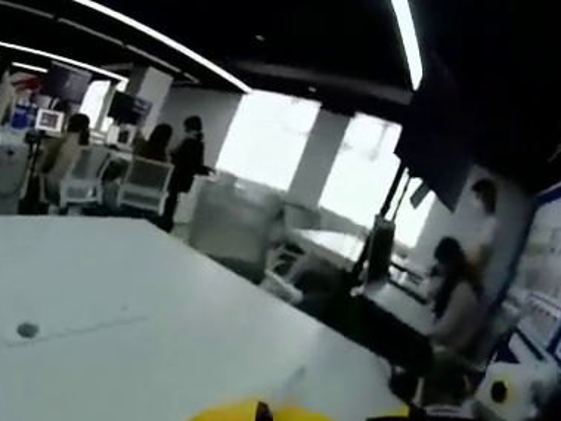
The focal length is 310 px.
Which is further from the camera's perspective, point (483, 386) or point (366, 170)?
point (366, 170)

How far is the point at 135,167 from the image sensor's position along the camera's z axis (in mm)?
2721

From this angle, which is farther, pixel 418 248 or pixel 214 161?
pixel 214 161

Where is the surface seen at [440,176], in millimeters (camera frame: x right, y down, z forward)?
(556, -133, 989)

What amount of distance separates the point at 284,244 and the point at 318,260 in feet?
1.174

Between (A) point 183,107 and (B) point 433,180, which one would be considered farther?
(A) point 183,107

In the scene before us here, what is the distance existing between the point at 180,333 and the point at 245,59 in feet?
16.375

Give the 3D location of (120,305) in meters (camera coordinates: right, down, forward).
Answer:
(-0.325, 0.183, 0.554)

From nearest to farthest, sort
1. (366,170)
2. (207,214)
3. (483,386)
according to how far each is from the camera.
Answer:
(483,386) → (207,214) → (366,170)

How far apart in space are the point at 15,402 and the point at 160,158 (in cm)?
286.9

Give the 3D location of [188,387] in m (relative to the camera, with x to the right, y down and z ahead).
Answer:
(-0.142, 0.269, 0.410)

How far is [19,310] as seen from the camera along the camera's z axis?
0.380 metres

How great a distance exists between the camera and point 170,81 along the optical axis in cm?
606.8

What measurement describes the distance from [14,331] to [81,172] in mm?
2429

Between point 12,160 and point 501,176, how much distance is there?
19.175 feet

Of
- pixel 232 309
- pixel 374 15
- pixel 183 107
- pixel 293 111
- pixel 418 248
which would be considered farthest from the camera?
pixel 183 107

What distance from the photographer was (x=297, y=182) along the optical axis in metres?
5.347

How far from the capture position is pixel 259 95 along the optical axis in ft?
19.068

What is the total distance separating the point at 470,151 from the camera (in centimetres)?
110.8

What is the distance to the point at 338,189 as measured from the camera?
507.1 centimetres

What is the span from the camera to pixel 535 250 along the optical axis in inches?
109.01

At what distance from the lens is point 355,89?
167.61 inches

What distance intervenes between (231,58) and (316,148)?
6.986 feet
